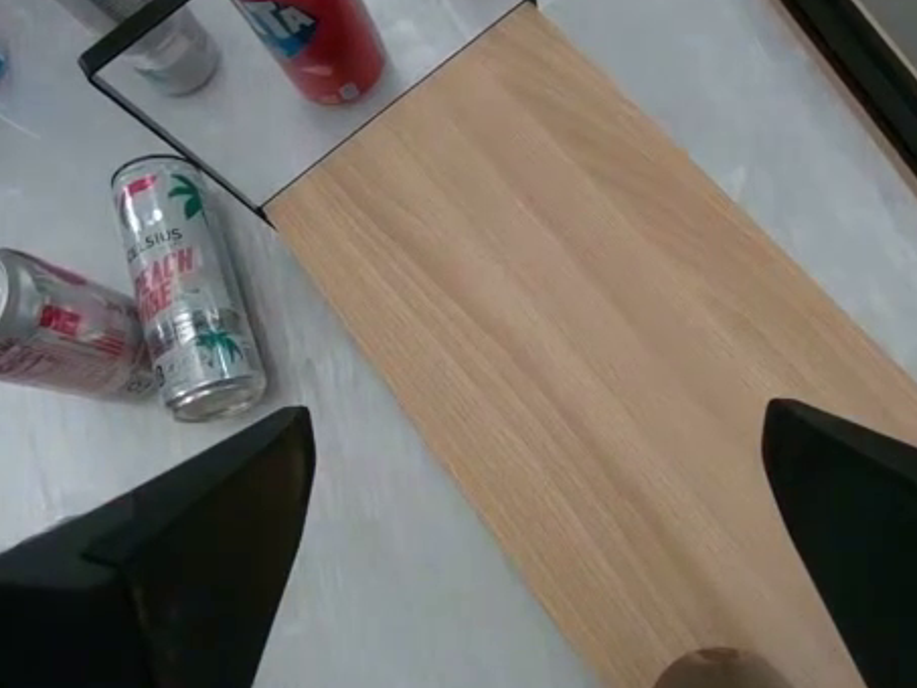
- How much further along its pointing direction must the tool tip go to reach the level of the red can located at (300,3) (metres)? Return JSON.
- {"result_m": 0.29}
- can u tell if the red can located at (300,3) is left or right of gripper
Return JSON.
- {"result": "left"}
